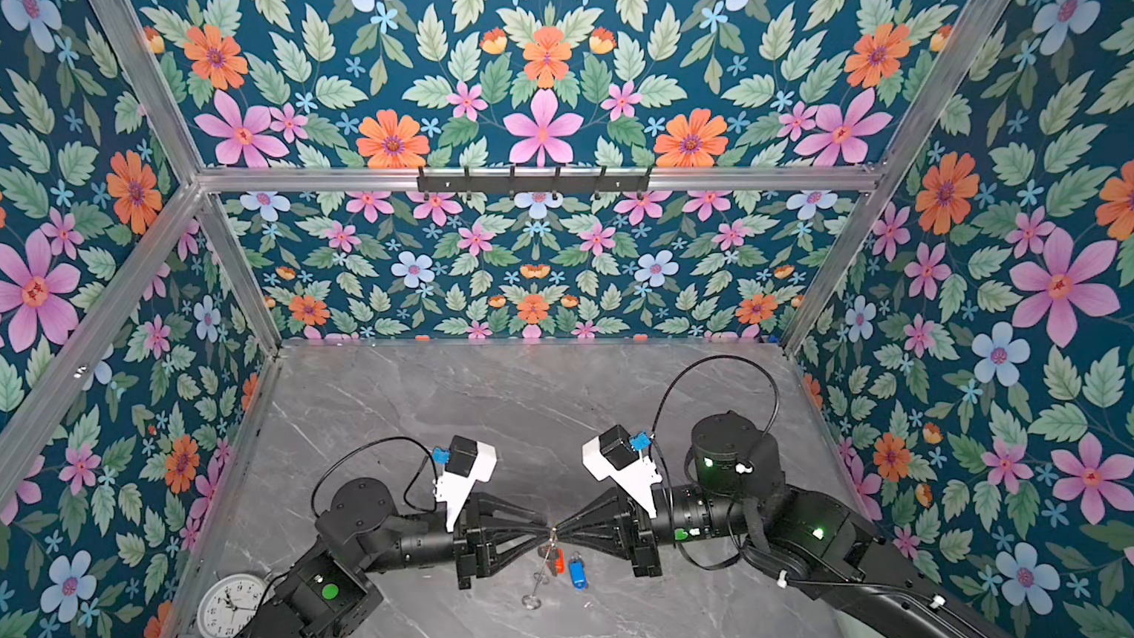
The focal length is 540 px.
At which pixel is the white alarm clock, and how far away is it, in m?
(230, 601), 0.831 m
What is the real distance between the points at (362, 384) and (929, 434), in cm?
103.7
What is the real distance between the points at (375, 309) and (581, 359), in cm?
46.8
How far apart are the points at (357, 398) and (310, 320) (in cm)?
23.5
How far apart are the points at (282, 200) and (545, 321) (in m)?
0.584
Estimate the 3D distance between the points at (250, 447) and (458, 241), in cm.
58.1
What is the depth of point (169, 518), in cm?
91.9
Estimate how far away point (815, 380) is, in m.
1.197
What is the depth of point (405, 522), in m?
0.507
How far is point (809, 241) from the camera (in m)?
1.074
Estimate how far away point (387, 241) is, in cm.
106.9
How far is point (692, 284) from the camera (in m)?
1.158
